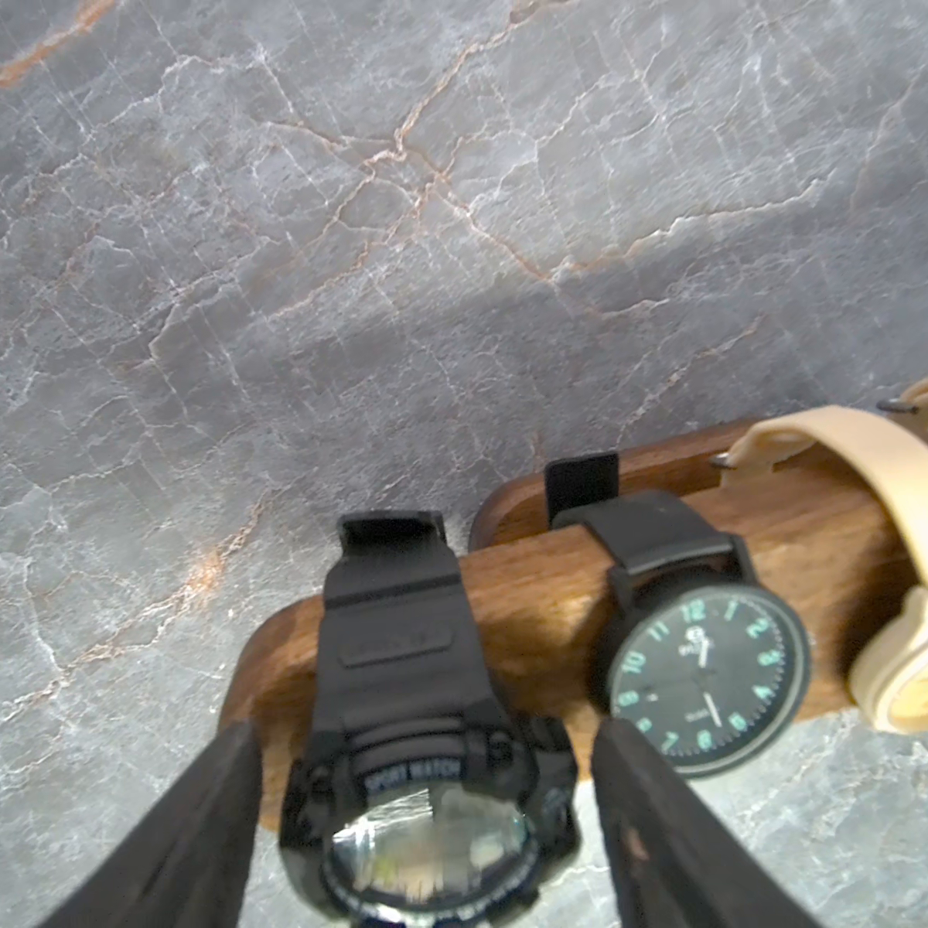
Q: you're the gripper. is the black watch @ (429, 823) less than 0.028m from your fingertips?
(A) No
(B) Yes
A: (B)
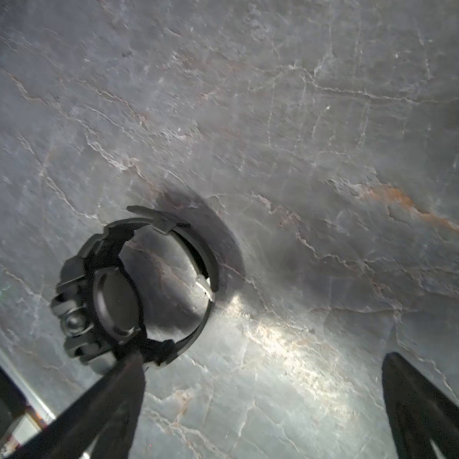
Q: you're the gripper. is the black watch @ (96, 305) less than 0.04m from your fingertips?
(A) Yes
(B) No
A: (B)
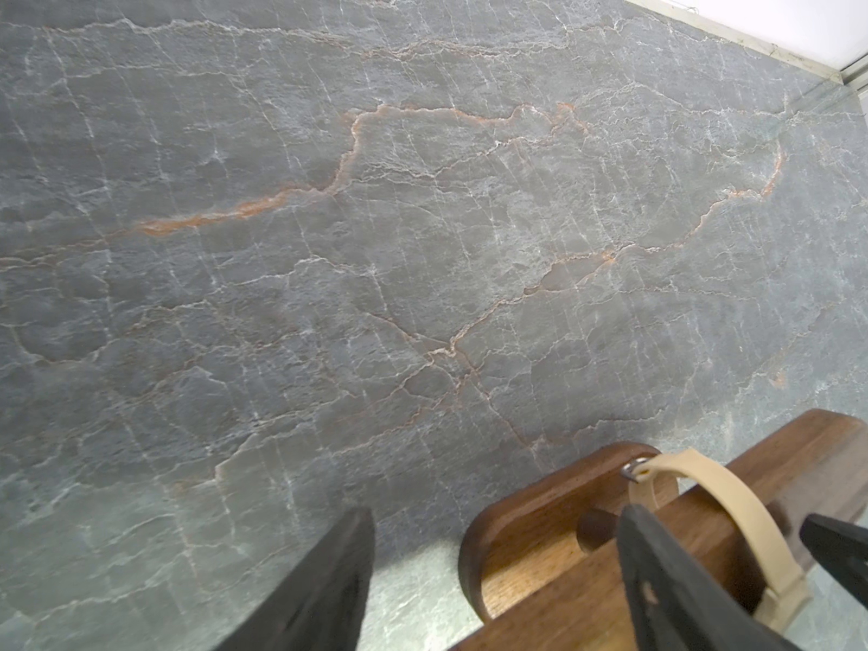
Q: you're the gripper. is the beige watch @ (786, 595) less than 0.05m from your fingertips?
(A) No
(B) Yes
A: (A)
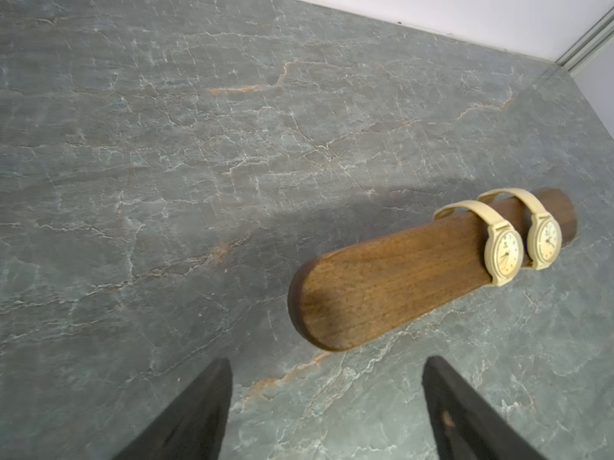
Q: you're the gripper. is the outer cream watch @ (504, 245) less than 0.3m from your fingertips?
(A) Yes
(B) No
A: (A)
